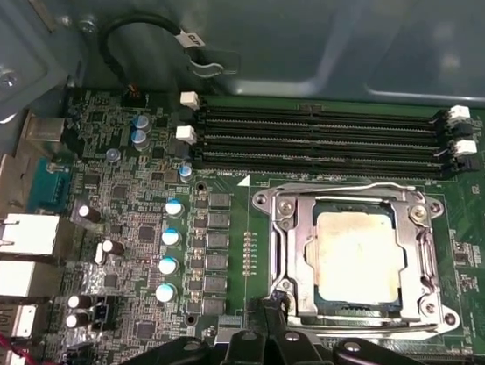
Would a 7.8 cm slot accommodate the cpu widthwise? Write 1 for yes and 0 for no.
1
Distance of the motherboard from the lens in centimeters? Just the number.
17.8
